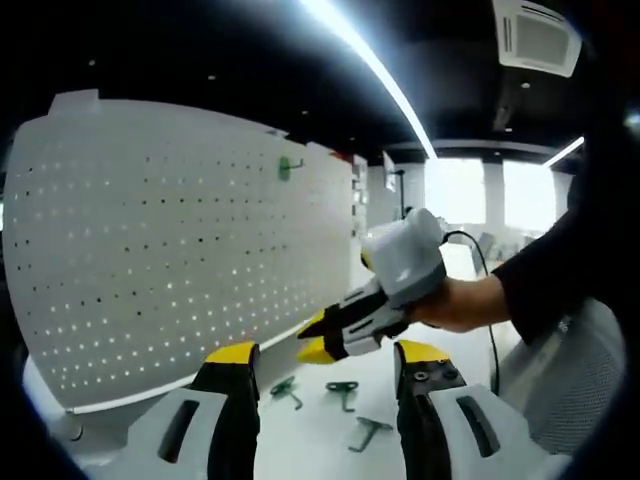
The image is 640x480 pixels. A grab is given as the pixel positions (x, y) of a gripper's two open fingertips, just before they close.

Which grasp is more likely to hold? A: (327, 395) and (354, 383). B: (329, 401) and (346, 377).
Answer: B

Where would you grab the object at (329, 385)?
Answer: [[321, 389], [361, 388]]

